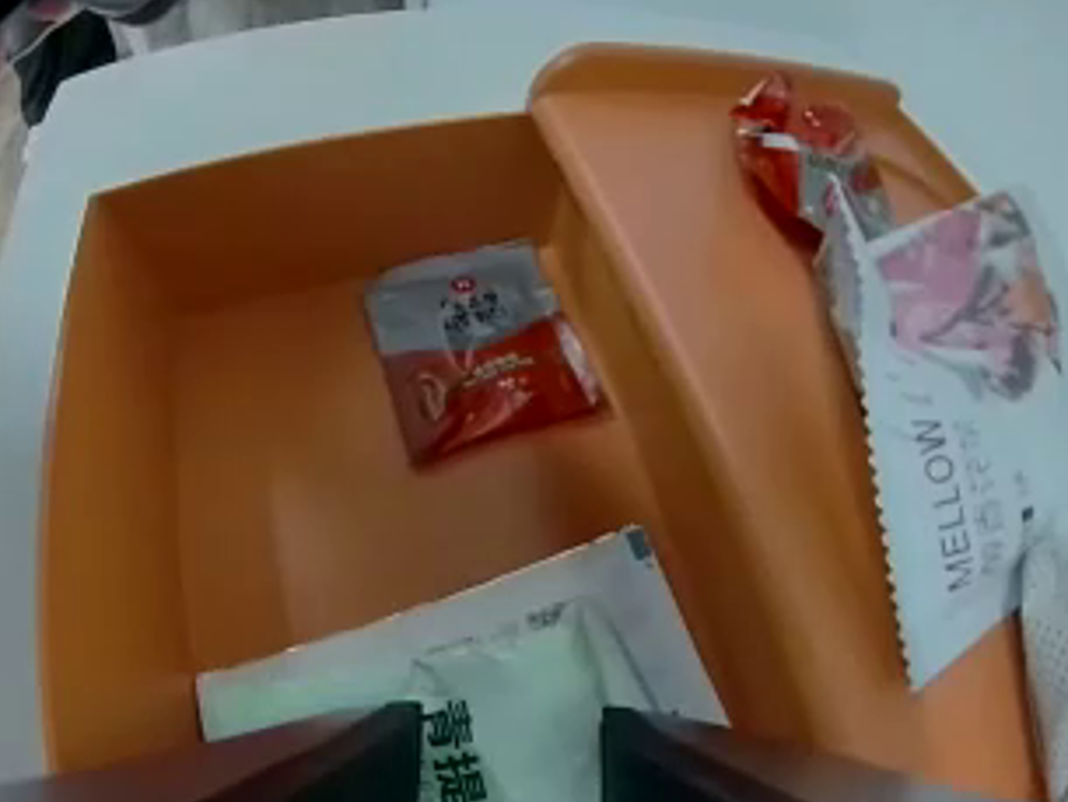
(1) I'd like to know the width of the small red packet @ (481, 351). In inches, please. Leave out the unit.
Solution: 2.2
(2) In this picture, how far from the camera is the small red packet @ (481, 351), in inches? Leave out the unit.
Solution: 6.2
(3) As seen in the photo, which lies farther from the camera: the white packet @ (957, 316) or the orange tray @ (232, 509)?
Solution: orange tray
